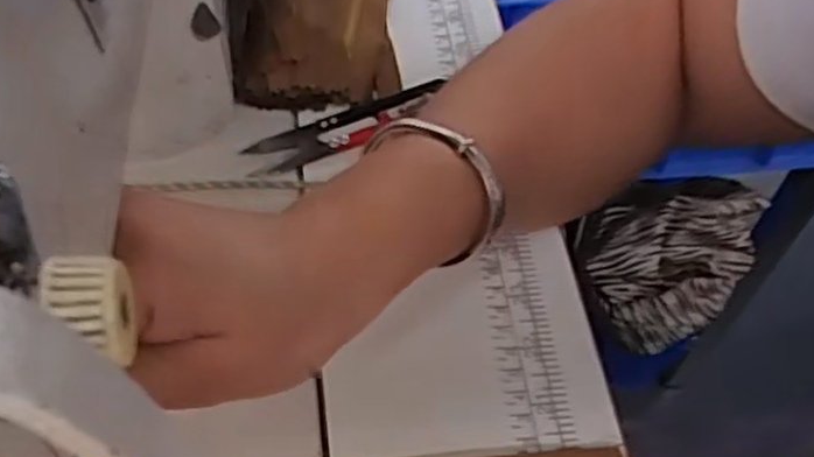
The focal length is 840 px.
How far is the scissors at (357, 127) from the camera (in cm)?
40.2
